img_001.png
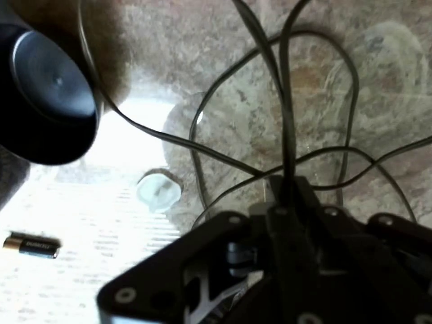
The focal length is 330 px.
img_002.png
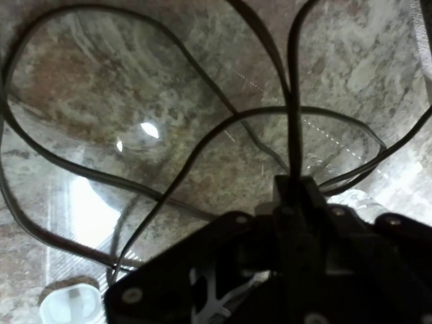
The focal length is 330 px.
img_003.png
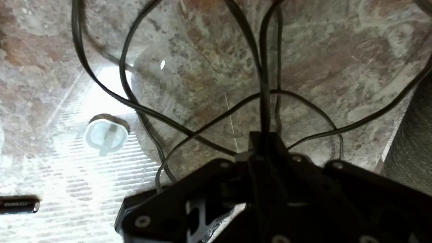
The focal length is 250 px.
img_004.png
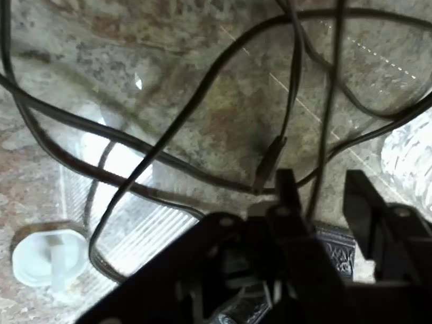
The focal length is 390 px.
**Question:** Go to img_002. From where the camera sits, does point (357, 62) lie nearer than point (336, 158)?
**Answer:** yes

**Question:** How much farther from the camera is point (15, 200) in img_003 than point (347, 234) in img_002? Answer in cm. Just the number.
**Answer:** 16.4

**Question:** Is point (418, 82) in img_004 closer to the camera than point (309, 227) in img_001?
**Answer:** no

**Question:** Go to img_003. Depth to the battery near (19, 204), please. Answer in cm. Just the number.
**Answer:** 26.5

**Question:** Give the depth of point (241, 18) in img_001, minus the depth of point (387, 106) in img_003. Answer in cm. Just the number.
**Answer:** -3.7

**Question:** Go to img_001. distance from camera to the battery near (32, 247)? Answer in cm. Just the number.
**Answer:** 32.4

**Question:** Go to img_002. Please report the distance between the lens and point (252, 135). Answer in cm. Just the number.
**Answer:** 20.9

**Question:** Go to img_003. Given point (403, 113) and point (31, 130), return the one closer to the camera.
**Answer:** point (31, 130)

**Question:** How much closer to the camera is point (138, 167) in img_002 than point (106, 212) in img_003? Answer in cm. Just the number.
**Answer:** 11.5

